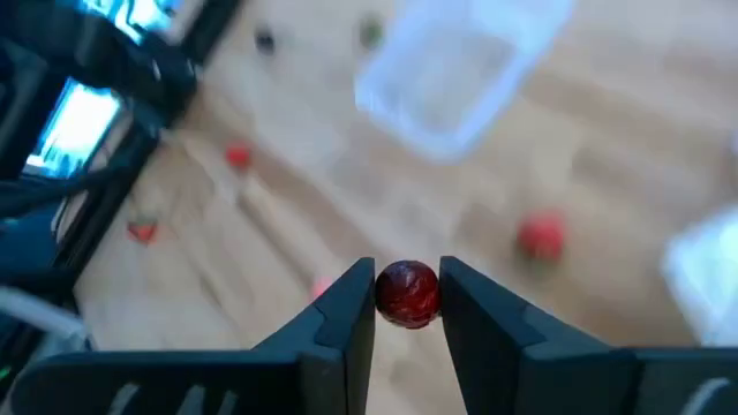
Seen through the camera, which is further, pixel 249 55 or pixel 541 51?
pixel 249 55

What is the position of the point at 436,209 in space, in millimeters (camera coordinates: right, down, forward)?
(56, -2, 327)

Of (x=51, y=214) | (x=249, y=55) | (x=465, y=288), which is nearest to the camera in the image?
(x=465, y=288)

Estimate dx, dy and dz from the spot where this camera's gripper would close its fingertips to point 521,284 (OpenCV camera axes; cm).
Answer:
(10.1, 3.6, 17.1)

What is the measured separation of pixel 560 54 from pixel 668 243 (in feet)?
0.552

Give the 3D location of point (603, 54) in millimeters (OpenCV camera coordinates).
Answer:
(182, -123, 291)

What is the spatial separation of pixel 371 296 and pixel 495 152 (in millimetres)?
258

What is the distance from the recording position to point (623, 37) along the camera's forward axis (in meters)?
0.287

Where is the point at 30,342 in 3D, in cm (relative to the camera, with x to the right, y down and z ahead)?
(-52.3, 20.2, 56.7)

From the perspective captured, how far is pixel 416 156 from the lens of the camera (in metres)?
0.348

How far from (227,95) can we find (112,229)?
0.923 ft

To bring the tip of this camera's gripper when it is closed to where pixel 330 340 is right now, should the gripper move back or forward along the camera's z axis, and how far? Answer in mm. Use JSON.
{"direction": "back", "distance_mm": 48}

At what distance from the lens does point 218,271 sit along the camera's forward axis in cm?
43.7

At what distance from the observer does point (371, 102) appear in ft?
1.276

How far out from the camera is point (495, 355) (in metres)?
0.067

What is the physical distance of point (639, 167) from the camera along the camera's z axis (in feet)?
0.858

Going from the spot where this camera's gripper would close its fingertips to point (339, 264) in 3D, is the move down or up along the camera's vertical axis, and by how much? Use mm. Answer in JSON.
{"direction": "down", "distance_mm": 33}

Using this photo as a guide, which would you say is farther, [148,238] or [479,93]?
[148,238]

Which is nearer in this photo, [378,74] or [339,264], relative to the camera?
[339,264]

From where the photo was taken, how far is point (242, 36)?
529 millimetres

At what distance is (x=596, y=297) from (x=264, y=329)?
11.87 inches

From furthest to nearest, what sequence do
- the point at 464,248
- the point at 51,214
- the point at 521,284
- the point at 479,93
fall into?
the point at 51,214, the point at 479,93, the point at 464,248, the point at 521,284

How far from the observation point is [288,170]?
1.382 ft

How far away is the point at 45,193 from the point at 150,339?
26.6 cm

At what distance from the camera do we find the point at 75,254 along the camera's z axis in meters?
0.573

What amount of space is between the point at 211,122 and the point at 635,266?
1.653 feet

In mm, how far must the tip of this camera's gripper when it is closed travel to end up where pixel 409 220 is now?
228
